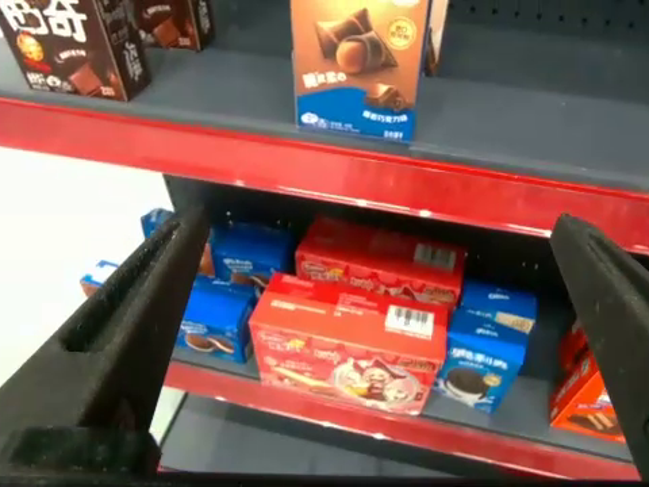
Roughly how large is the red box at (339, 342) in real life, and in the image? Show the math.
Physical size ≈ 23.0 cm
Edges: (250, 324), (441, 364)
Apparent size = √((441 - 250)² + (364 - 324)²) = 195 px
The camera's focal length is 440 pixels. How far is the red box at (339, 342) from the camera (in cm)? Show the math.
Distance from the camera = focal length · physical size / apparent size = 440 · 23.0 / 195 = 51.9 cm
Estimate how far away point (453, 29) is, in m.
0.505
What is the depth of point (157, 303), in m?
0.092
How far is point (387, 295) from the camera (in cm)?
56.3
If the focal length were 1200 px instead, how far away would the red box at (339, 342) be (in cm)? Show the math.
Distance from the camera = focal length · physical size / apparent size = 1200 · 23.0 / 195 = 141.5 cm
